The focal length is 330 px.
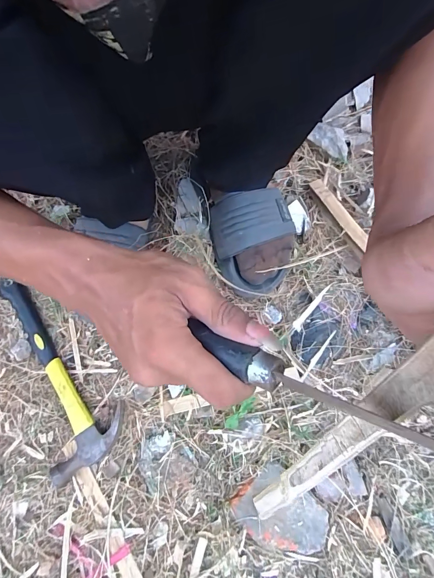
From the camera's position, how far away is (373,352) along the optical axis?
1.357ft

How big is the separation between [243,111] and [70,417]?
0.371 meters

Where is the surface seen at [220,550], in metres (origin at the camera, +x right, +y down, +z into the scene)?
(0.003, 0.266, 0.330)

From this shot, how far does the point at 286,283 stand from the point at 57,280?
0.308m

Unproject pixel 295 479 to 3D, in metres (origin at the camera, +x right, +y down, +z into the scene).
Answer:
(0.062, 0.152, 0.259)

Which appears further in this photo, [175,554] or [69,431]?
[69,431]

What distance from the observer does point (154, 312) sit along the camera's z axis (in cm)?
18.4

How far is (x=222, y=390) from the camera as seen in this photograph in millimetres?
176

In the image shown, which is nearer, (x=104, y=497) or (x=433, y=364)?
(x=433, y=364)

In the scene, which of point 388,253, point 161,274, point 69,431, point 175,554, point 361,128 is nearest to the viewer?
point 388,253

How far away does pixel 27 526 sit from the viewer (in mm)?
343

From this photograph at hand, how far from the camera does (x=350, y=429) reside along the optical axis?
194 millimetres

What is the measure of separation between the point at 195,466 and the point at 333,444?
0.205m

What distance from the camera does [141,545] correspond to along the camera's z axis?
34.0 centimetres

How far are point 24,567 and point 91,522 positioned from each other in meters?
0.072

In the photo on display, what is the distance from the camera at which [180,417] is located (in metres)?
0.380

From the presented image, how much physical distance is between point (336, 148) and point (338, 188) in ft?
0.206

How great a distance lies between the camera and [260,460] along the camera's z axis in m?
0.358

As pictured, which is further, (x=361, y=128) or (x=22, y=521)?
(x=361, y=128)

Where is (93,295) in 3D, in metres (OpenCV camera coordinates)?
(-0.080, 0.004, 0.211)

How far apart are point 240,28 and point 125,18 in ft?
0.226

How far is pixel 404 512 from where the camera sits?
0.352m

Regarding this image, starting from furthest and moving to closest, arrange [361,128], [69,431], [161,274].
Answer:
[361,128] > [69,431] > [161,274]
